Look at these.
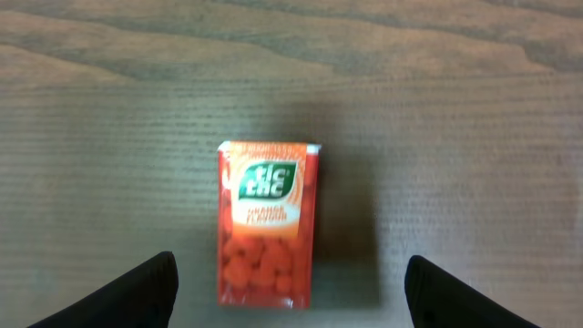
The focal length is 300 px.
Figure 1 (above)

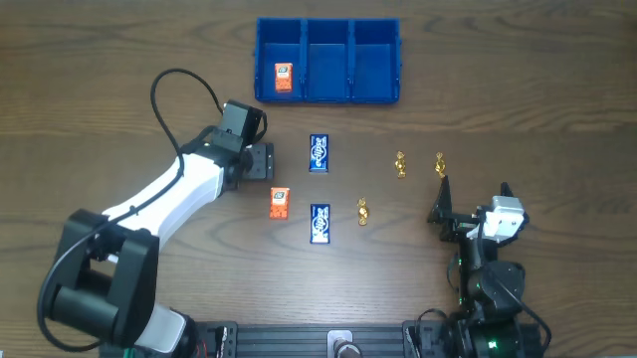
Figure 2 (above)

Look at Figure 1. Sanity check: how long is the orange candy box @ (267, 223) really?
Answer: About 6.4cm.
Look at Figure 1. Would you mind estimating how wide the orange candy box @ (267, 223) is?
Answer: About 3.6cm across.
